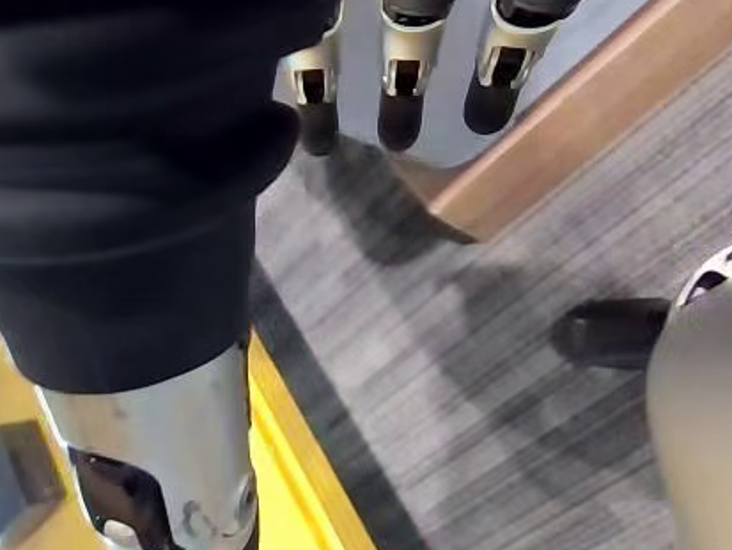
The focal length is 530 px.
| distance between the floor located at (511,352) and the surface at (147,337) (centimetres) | 59 |
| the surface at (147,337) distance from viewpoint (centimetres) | 6 |
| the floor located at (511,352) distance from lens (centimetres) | 62 |
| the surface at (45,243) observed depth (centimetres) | 5 |
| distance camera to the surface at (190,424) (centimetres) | 7 |
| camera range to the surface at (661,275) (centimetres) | 57 |
